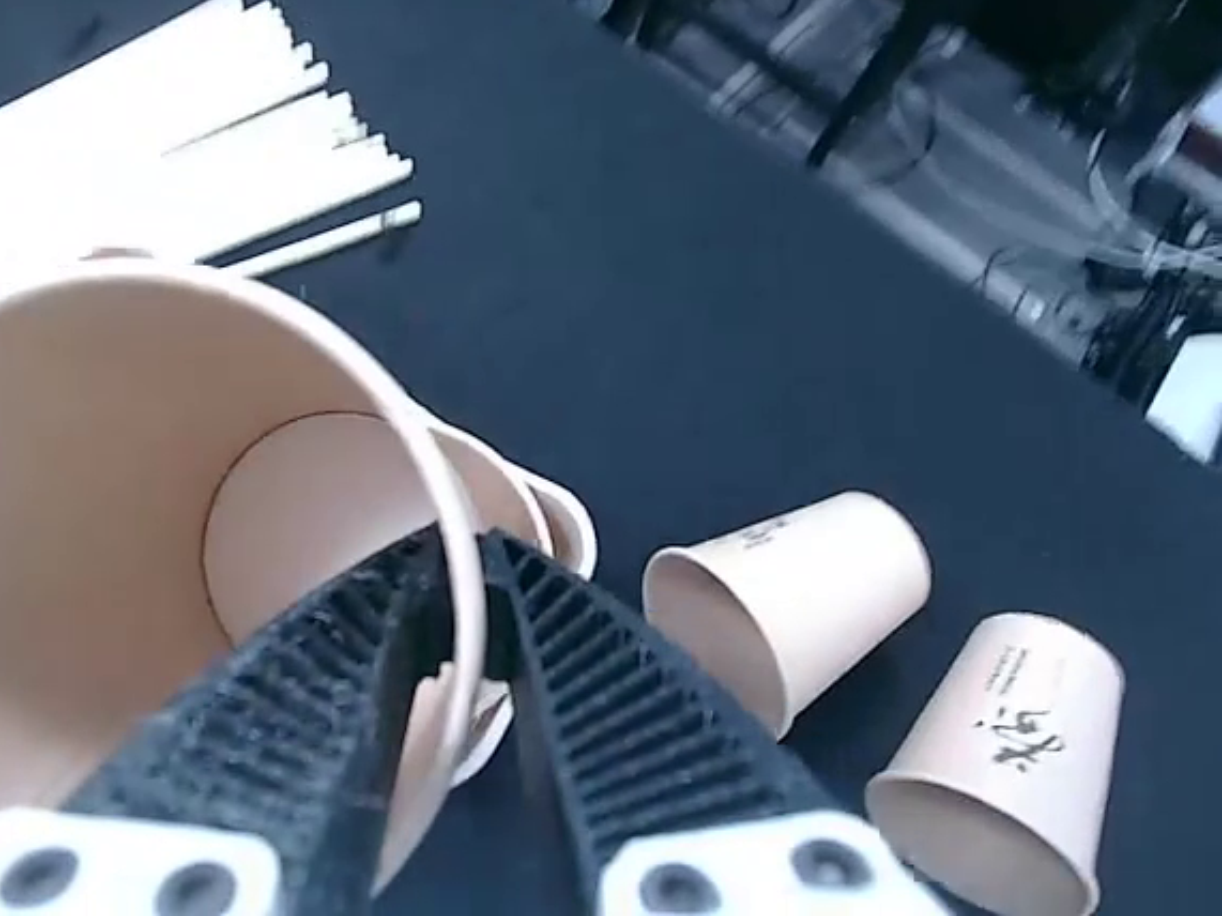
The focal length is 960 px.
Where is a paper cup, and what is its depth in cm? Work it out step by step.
Position in the image: (991, 799)
Endpoints: (900, 751), (1110, 775)
Apparent size = √((1110 − 900)² + (775 − 751)²) = 211 px
Actual size ≈ 6.8 cm
Distance from the camera = focal length × actual size / apparent size = 960 × 6.8 / 211 = 30.9 cm
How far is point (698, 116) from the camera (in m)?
0.479
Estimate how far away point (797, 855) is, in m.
0.079
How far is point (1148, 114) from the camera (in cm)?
123.1
